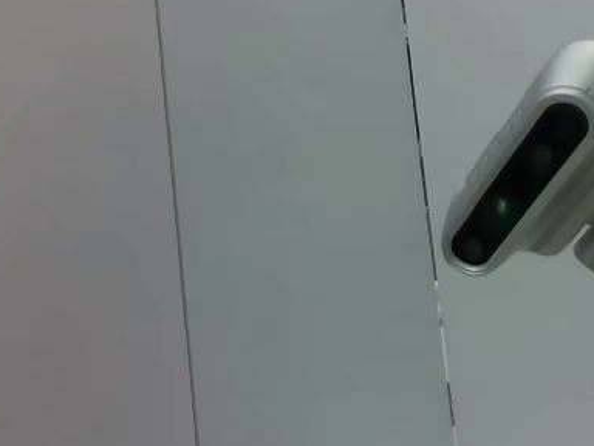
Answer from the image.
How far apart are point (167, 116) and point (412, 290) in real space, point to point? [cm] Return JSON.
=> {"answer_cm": 36.6}
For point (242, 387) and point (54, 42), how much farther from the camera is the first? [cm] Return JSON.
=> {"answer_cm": 11.2}
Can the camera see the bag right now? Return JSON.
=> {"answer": false}
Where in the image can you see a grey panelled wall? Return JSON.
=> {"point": [143, 208]}
